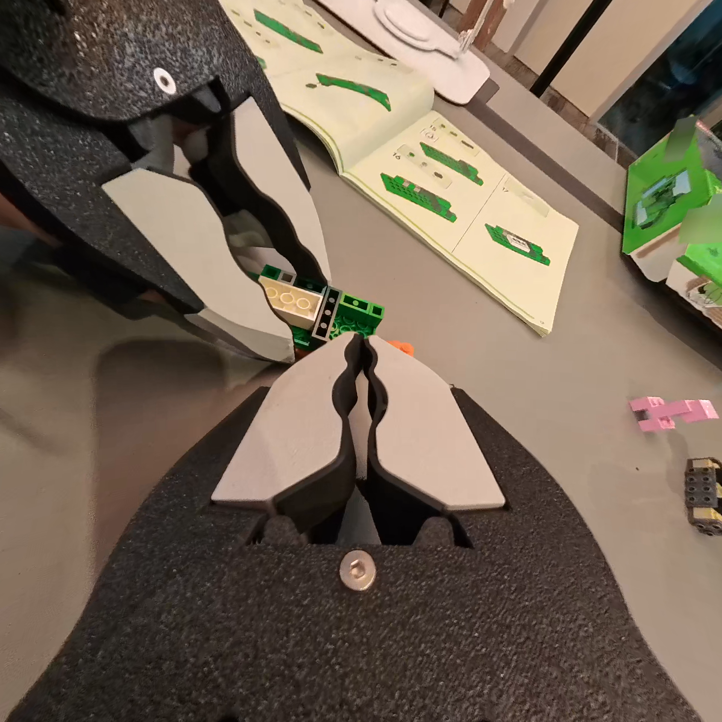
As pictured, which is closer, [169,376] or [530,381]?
[169,376]

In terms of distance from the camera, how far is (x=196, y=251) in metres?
0.10

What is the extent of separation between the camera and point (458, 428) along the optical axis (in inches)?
3.19

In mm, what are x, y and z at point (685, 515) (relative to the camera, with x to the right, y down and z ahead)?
(226, 108, 211)

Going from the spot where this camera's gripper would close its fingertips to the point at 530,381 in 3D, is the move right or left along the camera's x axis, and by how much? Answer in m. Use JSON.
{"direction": "right", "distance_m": 0.118}

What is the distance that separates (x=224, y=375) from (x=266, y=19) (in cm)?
34.4

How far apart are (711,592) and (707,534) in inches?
1.40

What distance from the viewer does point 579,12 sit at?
239.4 centimetres

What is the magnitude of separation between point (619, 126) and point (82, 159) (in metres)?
4.30

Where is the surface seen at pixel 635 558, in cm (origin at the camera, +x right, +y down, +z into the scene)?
(16.5, 11.9, 18.2)

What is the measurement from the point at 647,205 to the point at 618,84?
11.784 feet

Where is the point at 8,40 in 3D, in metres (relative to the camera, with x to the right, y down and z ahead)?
(-0.073, -0.066, 0.063)

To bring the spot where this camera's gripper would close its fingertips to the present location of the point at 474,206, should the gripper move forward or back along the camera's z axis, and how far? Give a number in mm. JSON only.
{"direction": "forward", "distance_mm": 130}

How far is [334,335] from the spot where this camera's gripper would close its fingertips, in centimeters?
2.0

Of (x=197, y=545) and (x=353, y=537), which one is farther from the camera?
(x=353, y=537)

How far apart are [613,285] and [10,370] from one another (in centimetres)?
44.1

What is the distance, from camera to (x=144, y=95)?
84mm

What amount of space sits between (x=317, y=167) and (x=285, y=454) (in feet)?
0.73

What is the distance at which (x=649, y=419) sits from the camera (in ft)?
0.75

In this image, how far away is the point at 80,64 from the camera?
0.07 metres

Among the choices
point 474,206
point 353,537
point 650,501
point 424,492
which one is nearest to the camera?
point 424,492

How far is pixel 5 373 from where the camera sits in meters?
0.12

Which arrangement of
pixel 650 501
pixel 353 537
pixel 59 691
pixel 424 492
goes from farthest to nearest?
pixel 650 501
pixel 353 537
pixel 424 492
pixel 59 691

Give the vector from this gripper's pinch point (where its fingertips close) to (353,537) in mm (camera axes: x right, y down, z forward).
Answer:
(-4, 88, -9)

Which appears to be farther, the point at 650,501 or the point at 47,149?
the point at 650,501

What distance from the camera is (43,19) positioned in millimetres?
67

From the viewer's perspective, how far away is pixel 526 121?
1.315 ft
